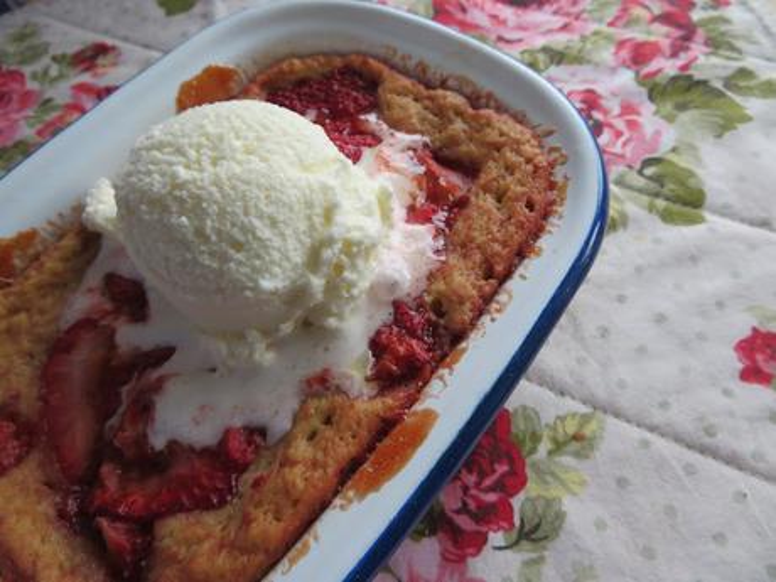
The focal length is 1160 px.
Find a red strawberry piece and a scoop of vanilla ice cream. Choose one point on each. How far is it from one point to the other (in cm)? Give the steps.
Red strawberry piece: pixel (76, 395), depth: about 24.6 cm
Scoop of vanilla ice cream: pixel (247, 216), depth: about 23.6 cm
Offset across the image: about 5.3 cm
Depth offset = 24.6 - 23.6 = 1.0 cm
Distance = sqrt(offset across the image^2 + depth offset^2) = sqrt(5.3^2 + 1.0^2) = 5.4 cm
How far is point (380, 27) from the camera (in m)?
0.296
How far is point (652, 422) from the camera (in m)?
0.262
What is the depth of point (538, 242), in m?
0.251
